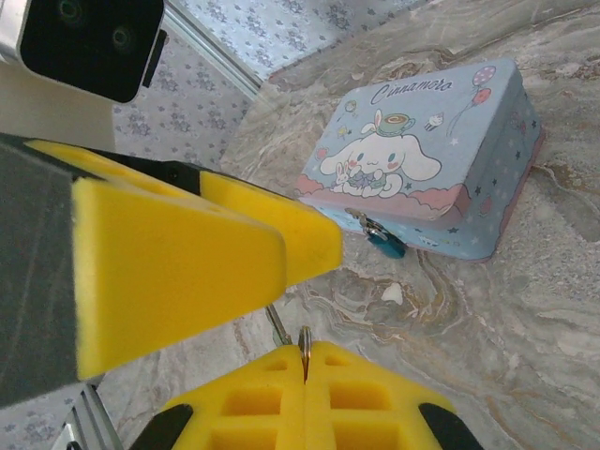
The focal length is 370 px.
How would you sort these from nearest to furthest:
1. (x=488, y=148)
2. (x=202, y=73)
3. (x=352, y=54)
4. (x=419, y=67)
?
1. (x=488, y=148)
2. (x=419, y=67)
3. (x=352, y=54)
4. (x=202, y=73)

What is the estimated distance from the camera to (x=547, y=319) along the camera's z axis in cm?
22.3

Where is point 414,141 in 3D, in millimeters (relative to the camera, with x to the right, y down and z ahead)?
(84, -62, 271)

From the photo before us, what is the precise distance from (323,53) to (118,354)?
27.07 inches

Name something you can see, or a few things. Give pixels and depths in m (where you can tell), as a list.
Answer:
- thin key (278, 326)
- small blue padlock (387, 244): 0.311 m
- silvery ring (303, 339)
- light-blue cartoon tin (441, 122): 0.261 m

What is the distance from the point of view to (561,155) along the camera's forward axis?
0.27 meters

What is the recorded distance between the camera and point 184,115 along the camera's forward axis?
30.52 inches

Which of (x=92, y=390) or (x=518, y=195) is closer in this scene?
(x=518, y=195)

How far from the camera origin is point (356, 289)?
341mm

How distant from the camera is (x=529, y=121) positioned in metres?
0.26

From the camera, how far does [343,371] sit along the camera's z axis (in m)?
0.08

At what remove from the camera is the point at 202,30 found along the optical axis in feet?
2.45

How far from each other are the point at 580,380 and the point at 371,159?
0.19 meters

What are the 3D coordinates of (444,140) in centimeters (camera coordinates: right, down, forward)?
(9.8, -5.8, 25.0)

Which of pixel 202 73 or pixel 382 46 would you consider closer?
pixel 382 46

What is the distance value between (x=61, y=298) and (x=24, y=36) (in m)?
0.07

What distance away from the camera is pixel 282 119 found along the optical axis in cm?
64.5

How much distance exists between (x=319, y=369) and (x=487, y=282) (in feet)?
0.73
